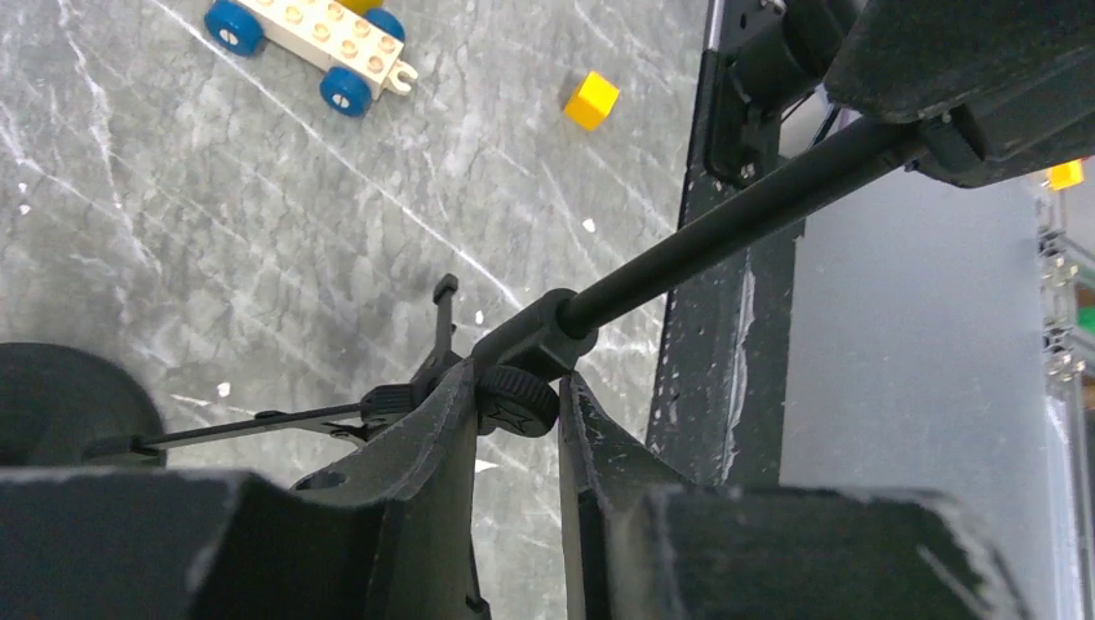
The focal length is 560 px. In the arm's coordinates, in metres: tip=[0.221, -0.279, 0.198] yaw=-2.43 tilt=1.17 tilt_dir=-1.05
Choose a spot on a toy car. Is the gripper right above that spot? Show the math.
Toy car: at (347, 41)
Spot straight below the gripper: (523, 378)
Gap right in the picture ≈ -0.053 m
Gap up in the picture ≈ 0.202 m
Picture right, in the arm's axes = (cos(yaw), sin(yaw)) = (cos(-2.43), sin(-2.43)) = (-0.757, -0.653)
Picture up, in the arm's axes = (-sin(yaw), cos(yaw)) = (0.653, -0.757)
Move = gap right × picture right + gap up × picture up = -0.053 × (-0.757, -0.653) + 0.202 × (0.653, -0.757) = (0.172, -0.118) m
Target = tip + move = (0.221, -0.279) + (0.172, -0.118) = (0.393, -0.397) m
Distance to move = √(0.172² + (-0.118)²) = 0.209 m
Lined up (within 0.02 m)? 0.209 ≥ 0.02, so no
